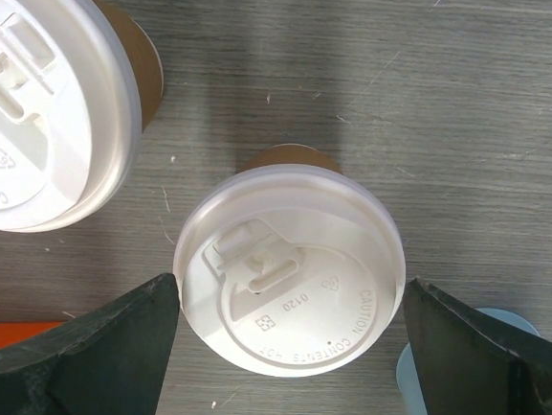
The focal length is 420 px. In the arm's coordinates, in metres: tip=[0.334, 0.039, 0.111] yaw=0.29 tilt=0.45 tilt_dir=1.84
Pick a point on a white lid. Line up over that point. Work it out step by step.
White lid: pixel (290, 256)
Spot straight below the gripper: (289, 283)
Offset right in the picture: about 0.001 m
Offset up in the picture: about 0.015 m
Picture right, in the arm's axes = (cos(yaw), sin(yaw)) = (cos(0.29), sin(0.29)) = (0.958, 0.286)
Picture up, in the arm's axes = (-sin(yaw), cos(yaw)) = (-0.286, 0.958)
Move = offset right * picture right + offset up * picture up = 0.001 * (0.958, 0.286) + 0.015 * (-0.286, 0.958) = (-0.003, 0.015) m
Target = tip + move = (0.334, 0.039) + (-0.003, 0.015) = (0.331, 0.054) m
Length of the move = sqrt((-0.003)^2 + 0.015^2) = 0.015 m
Lined up before moving (within 0.02 m)? 0.015 < 0.02, so yes
